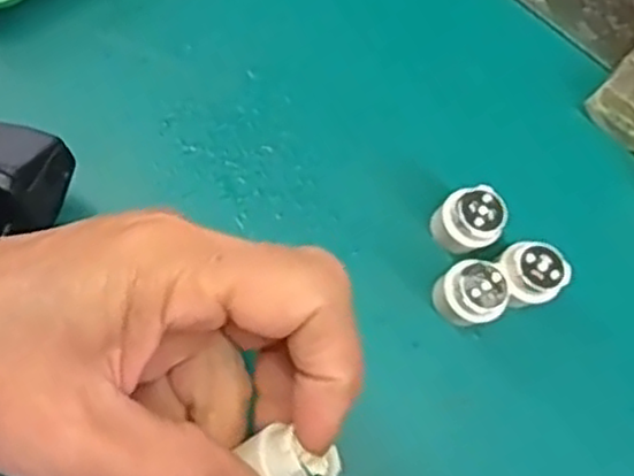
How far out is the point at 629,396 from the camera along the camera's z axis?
0.322 m

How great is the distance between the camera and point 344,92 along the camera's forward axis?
1.090 ft

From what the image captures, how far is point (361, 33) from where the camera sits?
339mm

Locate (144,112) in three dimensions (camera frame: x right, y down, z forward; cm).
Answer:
(-6.8, -5.0, 30.8)

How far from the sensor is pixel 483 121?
0.344 metres

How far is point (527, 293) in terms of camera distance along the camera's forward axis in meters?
0.302

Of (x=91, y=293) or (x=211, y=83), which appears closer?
(x=91, y=293)

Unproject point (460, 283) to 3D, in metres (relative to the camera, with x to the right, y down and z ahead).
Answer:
(0.048, 0.014, 0.295)

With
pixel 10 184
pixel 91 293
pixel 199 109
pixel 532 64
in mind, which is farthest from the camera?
pixel 532 64

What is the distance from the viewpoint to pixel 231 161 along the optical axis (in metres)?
0.314

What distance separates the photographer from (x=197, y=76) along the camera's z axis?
0.319 metres

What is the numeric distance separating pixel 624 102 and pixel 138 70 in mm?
193

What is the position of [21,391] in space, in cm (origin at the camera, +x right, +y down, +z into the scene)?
(-6.8, 3.5, 17.9)

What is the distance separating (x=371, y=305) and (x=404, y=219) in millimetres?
38

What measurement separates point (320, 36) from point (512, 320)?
0.134 meters

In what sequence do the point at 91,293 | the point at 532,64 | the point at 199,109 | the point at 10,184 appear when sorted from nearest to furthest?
1. the point at 91,293
2. the point at 10,184
3. the point at 199,109
4. the point at 532,64

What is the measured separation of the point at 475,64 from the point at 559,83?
3.5 centimetres

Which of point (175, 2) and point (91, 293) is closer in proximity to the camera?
point (91, 293)

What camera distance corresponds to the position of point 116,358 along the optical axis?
0.641ft

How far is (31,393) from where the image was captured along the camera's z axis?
0.179m

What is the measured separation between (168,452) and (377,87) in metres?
0.192

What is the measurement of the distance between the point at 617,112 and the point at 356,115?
0.102 metres

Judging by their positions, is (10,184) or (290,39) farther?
(290,39)
